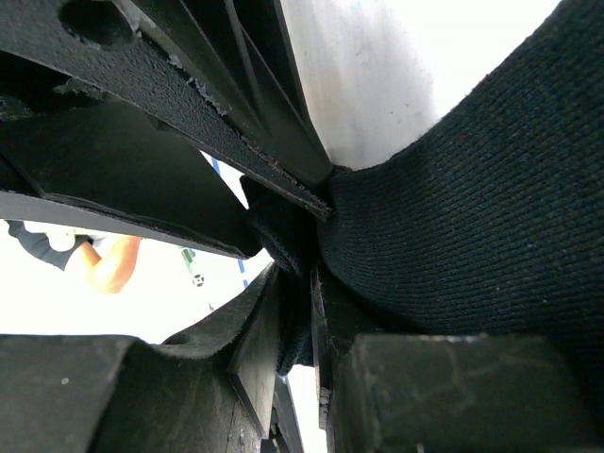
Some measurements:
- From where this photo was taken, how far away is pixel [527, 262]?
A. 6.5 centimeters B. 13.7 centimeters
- A
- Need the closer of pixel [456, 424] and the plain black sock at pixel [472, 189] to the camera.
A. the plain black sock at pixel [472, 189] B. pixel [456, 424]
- B
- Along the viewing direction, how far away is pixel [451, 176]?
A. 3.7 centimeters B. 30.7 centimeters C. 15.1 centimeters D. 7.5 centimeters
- D
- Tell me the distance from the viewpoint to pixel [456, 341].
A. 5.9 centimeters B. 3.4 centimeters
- B
